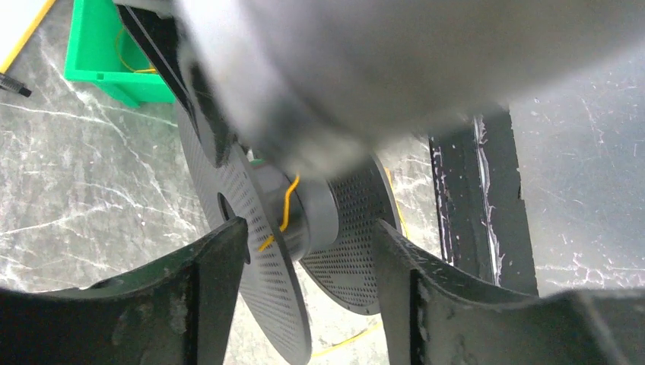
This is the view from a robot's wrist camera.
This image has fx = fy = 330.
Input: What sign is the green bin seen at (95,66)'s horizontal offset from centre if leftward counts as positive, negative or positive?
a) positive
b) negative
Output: a
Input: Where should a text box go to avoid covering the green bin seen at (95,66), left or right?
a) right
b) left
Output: a
